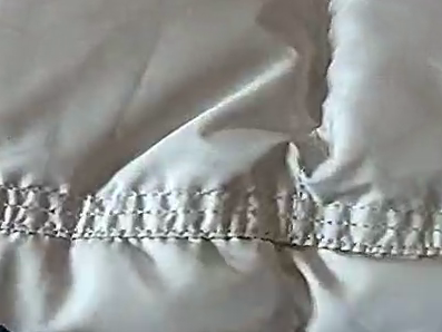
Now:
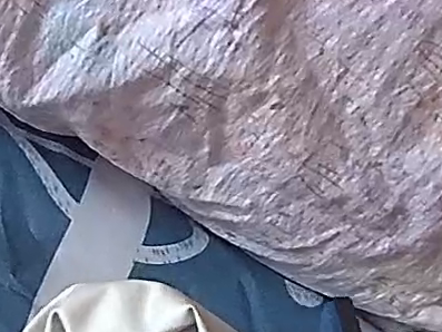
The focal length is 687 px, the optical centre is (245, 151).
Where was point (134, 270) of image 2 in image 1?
out of view
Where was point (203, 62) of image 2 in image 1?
out of view
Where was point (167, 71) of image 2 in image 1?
out of view
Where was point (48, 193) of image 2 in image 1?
out of view
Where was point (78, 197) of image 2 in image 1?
out of view
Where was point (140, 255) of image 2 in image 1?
out of view
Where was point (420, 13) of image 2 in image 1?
out of view
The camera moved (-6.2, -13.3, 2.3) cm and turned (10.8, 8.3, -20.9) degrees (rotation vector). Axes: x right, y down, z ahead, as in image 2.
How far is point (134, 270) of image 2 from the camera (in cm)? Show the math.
In image 1: out of view, so can't triangulate
Depth ~ 25.0 cm
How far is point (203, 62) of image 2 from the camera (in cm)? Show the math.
In image 1: out of view, so can't triangulate
Depth ~ 21.9 cm
